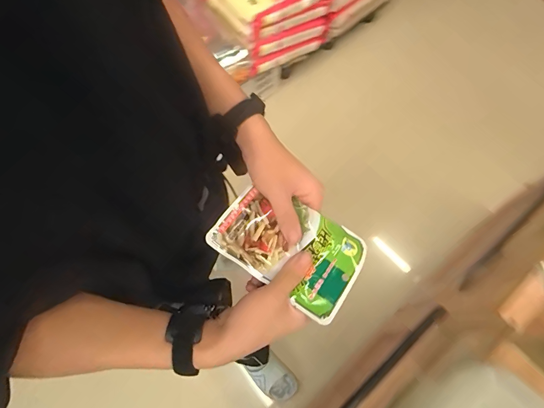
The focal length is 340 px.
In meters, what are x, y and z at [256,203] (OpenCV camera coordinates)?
(-0.017, -0.001, 0.373)

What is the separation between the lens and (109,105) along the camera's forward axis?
1.602ft

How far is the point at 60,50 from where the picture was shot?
1.474 ft

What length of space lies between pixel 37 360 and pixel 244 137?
0.947 feet

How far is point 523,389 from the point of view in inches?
18.02

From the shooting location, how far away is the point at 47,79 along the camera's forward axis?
449 millimetres

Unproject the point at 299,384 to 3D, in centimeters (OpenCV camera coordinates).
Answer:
(10.4, 68.2, 127.5)

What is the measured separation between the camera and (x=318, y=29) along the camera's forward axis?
5.187ft

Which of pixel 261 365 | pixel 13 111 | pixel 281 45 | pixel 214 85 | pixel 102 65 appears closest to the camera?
pixel 214 85

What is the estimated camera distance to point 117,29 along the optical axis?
462mm

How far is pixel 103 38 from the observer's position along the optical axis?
463 mm

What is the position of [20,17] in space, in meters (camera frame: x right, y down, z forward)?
(-0.314, -0.233, 0.422)

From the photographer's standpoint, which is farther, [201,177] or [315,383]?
[315,383]

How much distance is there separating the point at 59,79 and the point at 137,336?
35.7 centimetres

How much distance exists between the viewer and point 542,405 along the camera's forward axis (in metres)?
0.445

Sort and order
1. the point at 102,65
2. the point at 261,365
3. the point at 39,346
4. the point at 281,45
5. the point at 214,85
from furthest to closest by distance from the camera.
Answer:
1. the point at 281,45
2. the point at 261,365
3. the point at 102,65
4. the point at 214,85
5. the point at 39,346

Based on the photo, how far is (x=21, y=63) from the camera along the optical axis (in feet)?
1.414

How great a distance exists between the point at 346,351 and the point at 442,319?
75.2cm

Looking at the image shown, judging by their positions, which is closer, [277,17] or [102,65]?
[102,65]

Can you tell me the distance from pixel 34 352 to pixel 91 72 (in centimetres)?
35.9

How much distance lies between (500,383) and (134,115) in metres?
0.643

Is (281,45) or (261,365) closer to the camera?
(261,365)

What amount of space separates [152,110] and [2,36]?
0.189 metres
